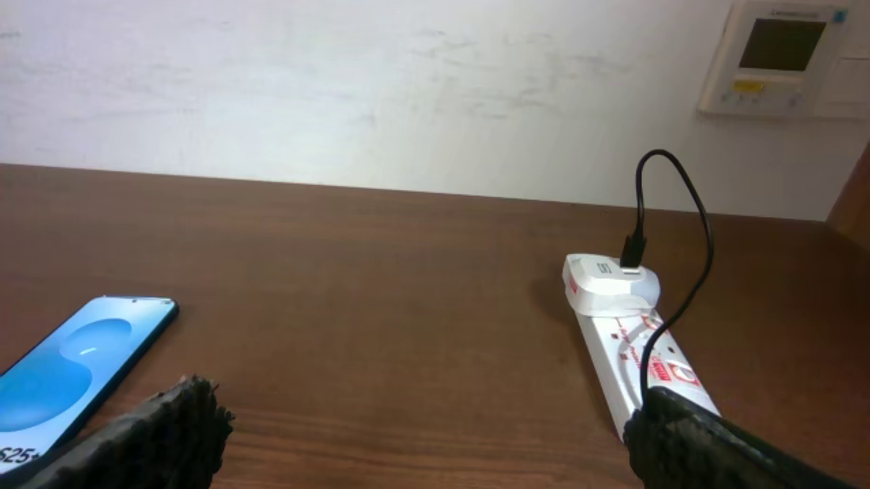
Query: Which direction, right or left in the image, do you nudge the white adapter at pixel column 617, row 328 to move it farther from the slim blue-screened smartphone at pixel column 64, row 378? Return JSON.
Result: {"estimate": "right"}
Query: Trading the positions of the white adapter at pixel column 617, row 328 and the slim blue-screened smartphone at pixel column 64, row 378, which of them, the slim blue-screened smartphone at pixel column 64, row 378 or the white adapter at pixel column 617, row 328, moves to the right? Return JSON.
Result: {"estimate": "the slim blue-screened smartphone"}
